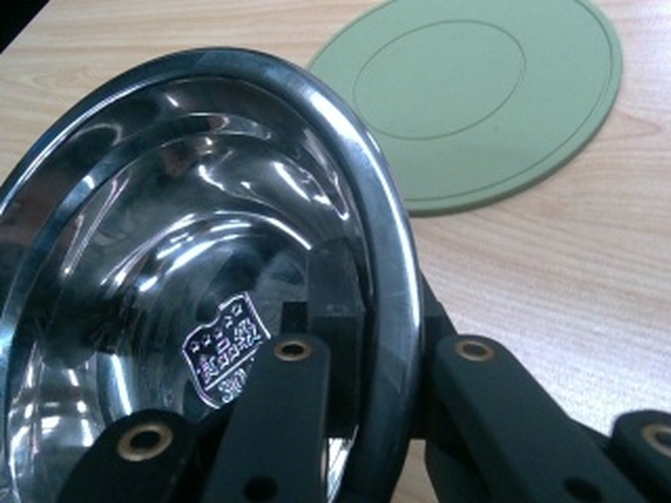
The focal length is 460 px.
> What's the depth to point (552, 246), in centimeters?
about 17.4 centimeters
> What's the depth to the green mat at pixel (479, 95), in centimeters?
about 21.6 centimeters
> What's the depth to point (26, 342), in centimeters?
about 11.9 centimeters
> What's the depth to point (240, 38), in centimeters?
about 31.9 centimeters
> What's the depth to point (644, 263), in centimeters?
about 16.1 centimeters
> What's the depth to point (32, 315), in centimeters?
about 12.1 centimeters
